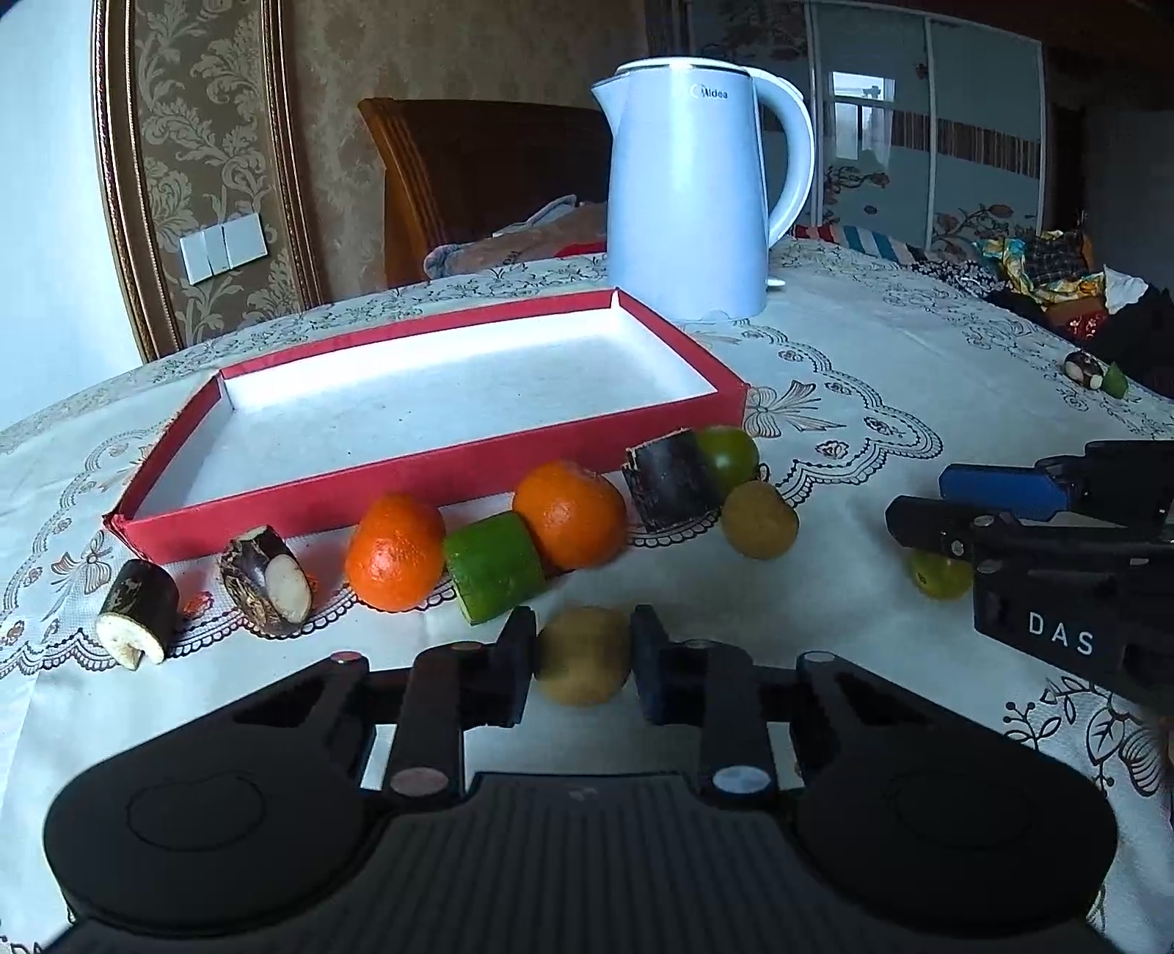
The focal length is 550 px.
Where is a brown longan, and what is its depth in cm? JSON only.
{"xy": [582, 655], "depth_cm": 13.6}
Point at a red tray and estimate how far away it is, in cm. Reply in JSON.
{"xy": [441, 478], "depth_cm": 23.5}
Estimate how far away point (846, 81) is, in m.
2.449
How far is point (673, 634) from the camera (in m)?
0.183
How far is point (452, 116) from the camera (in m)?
1.176
